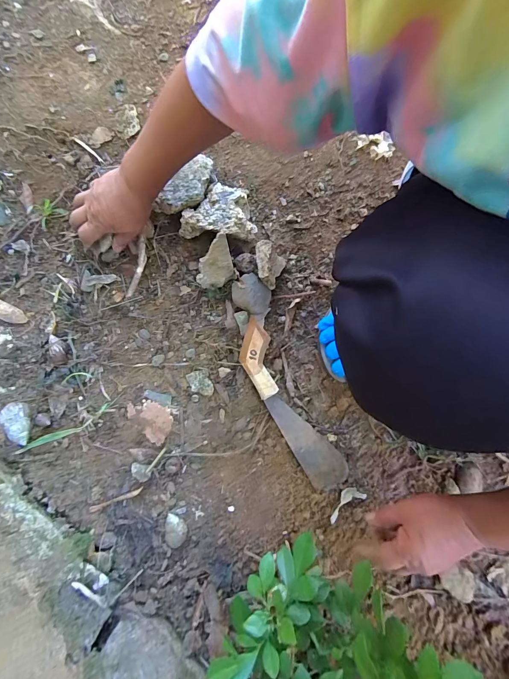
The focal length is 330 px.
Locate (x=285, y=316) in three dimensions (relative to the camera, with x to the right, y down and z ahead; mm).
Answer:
(47, -43, 522)

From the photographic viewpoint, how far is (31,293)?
487mm

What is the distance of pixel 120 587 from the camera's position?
434mm

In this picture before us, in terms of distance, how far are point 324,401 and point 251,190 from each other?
35.5 cm

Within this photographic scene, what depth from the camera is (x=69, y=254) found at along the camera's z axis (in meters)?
0.497

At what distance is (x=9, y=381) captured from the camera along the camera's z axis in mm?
469

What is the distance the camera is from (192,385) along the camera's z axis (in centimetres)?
50.1

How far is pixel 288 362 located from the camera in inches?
20.82

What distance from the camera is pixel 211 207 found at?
1.538 feet

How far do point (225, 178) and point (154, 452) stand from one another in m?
0.431

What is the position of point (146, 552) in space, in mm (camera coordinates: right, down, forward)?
(-147, 278, 458)

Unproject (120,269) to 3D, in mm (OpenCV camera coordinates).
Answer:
(-215, -117, 503)

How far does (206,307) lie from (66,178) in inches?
11.86

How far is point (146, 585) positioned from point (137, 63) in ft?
2.488

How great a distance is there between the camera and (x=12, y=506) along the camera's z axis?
1.229ft

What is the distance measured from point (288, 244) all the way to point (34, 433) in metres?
0.472

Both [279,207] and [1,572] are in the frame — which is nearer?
[1,572]

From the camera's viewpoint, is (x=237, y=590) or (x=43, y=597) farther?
(x=237, y=590)

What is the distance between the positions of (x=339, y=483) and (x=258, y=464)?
0.125 meters

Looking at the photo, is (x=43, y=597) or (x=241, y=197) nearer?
(x=43, y=597)

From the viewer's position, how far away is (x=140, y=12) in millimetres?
474
